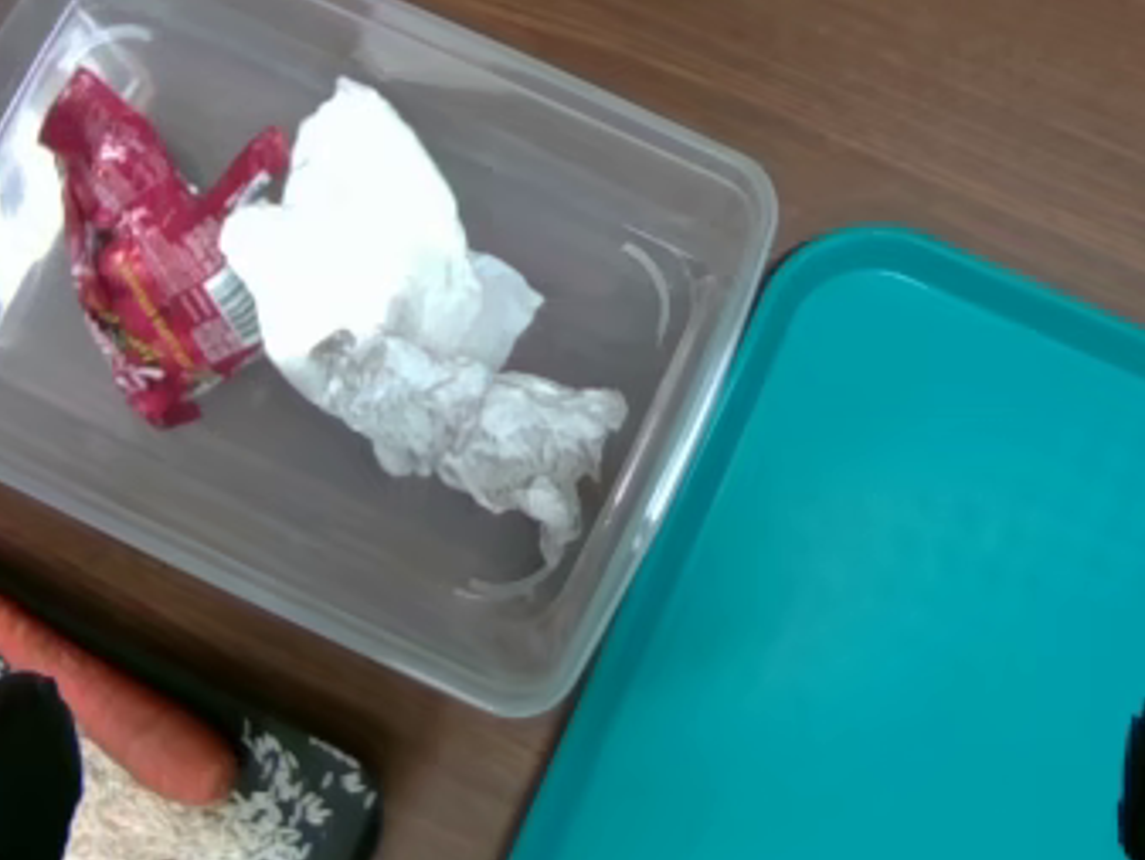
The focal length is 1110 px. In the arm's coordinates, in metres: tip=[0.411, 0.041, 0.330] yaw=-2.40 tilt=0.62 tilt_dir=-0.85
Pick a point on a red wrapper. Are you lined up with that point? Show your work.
Red wrapper: pixel (168, 304)
Where the gripper would land if it went straight down: (591, 580)
Offset right in the image ≈ -0.158 m
Offset up in the image ≈ 0.099 m
Image right, in the arm's axes = (cos(yaw), sin(yaw)) = (cos(-2.40), sin(-2.40)) = (-0.737, -0.675)
Image up, in the arm's axes = (-sin(yaw), cos(yaw)) = (0.675, -0.737)
Move = offset right × image right + offset up × image up = -0.158 × (-0.737, -0.675) + 0.099 × (0.675, -0.737) = (0.183, 0.034) m
New position = tip + move = (0.411, 0.041) + (0.183, 0.034) = (0.594, 0.075) m
Length of the move = √(0.183² + 0.034²) = 0.186 m
Lined up (within 0.02 m)? 0.186 ≥ 0.02, so no
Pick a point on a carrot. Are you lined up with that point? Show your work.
Carrot: pixel (151, 735)
Where the gripper would land if it went straight down: (591, 580)
Offset right in the image ≈ -0.159 m
Offset up in the image ≈ -0.058 m
Image right, in the arm's axes = (cos(yaw), sin(yaw)) = (cos(-2.40), sin(-2.40)) = (-0.737, -0.675)
Image up, in the arm's axes = (-sin(yaw), cos(yaw)) = (0.675, -0.737)
Move = offset right × image right + offset up × image up = -0.159 × (-0.737, -0.675) + (-0.058) × (0.675, -0.737) = (0.078, 0.150) m
New position = tip + move = (0.411, 0.041) + (0.078, 0.150) = (0.489, 0.191) m
Length of the move = √(0.078² + 0.150²) = 0.169 m
Lined up (within 0.02 m)? 0.169 ≥ 0.02, so no
